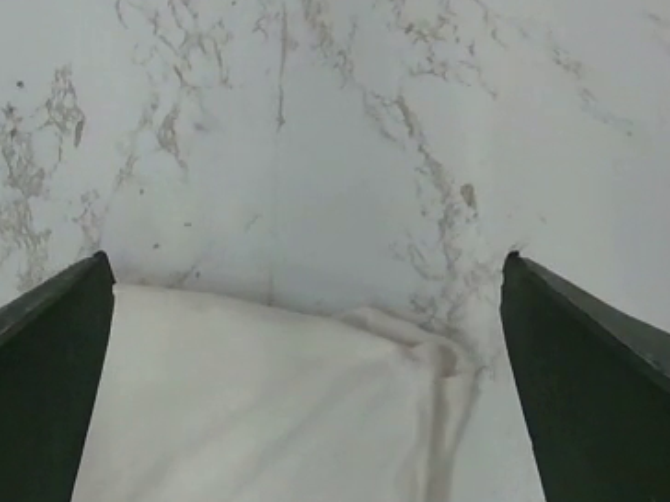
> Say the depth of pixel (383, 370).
0.360 m from the camera.
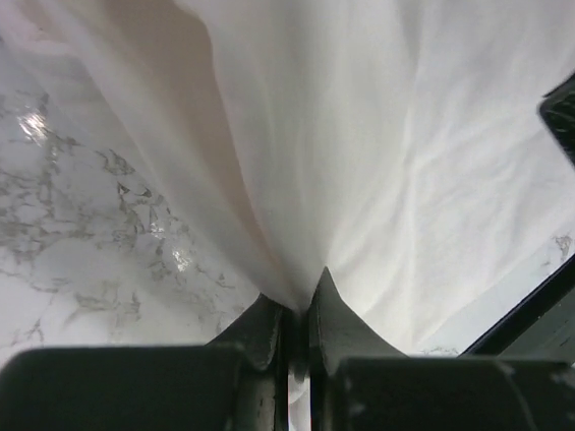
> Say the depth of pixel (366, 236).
0.215 m from the camera.
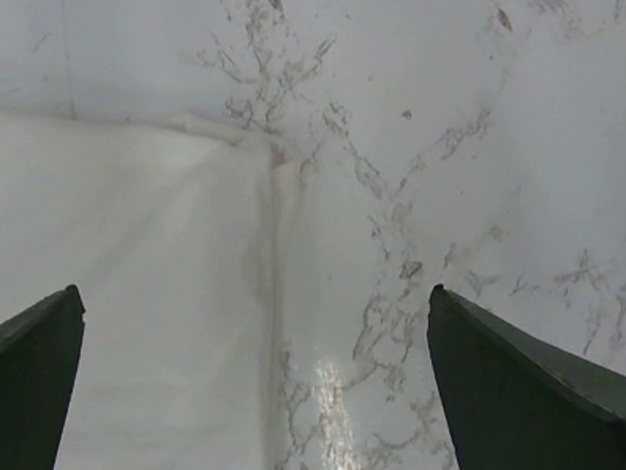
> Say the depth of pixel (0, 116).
0.268 m from the camera.
